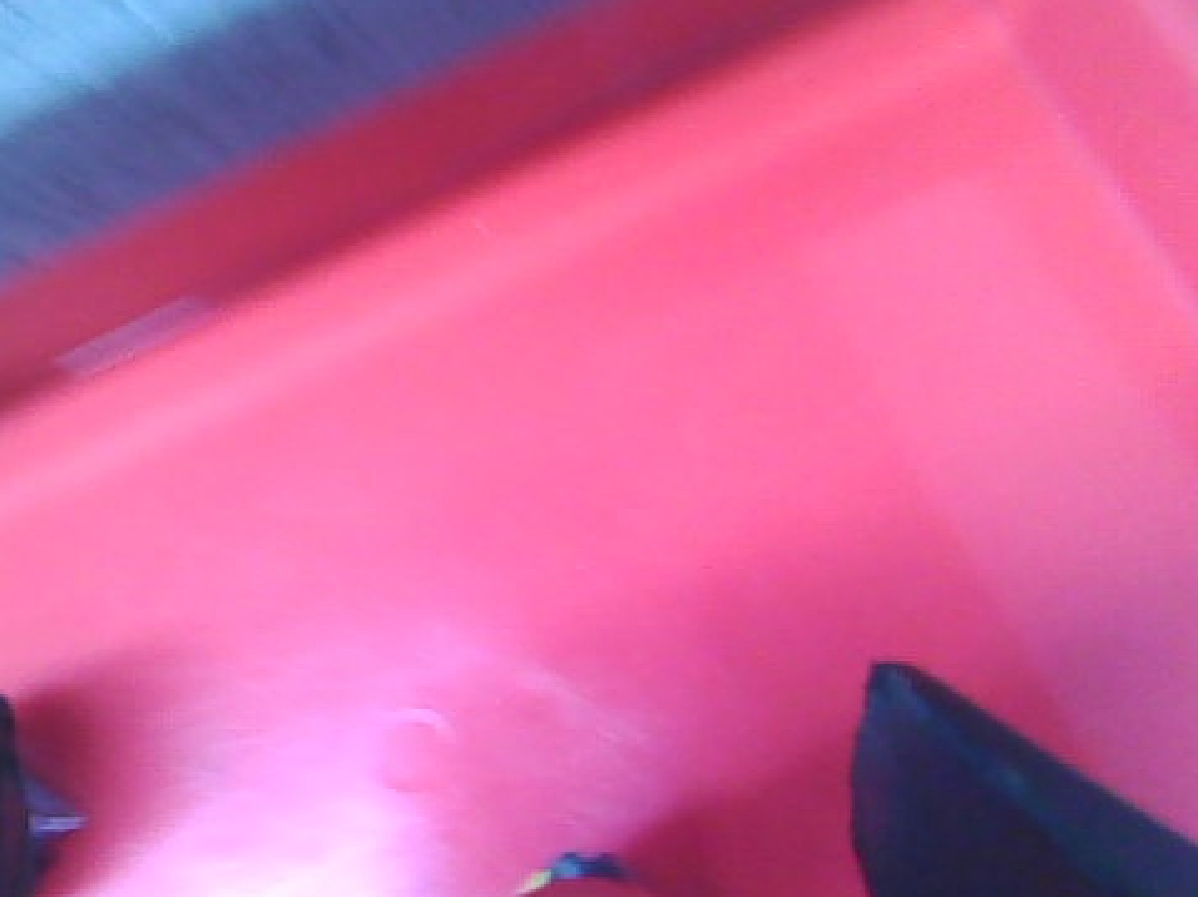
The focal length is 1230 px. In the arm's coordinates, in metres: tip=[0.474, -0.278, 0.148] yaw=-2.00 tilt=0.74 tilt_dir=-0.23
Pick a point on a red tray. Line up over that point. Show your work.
Red tray: pixel (482, 554)
Where the gripper would land: (574, 845)
Error right in the picture ≈ -0.016 m
Error up in the picture ≈ 0.056 m
Picture right, in the arm's axes = (cos(yaw), sin(yaw)) = (cos(-2.00), sin(-2.00)) = (-0.416, -0.909)
Picture up, in the arm's axes = (-sin(yaw), cos(yaw)) = (0.909, -0.416)
Move = error right × picture right + error up × picture up = -0.016 × (-0.416, -0.909) + 0.056 × (0.909, -0.416) = (0.058, -0.009) m
Target = tip + move = (0.474, -0.278) + (0.058, -0.009) = (0.532, -0.287) m
Distance to move = √(0.058² + (-0.009)²) = 0.059 m
Lined up to begin with (within 0.02 m)? 0.059 ≥ 0.02, so no
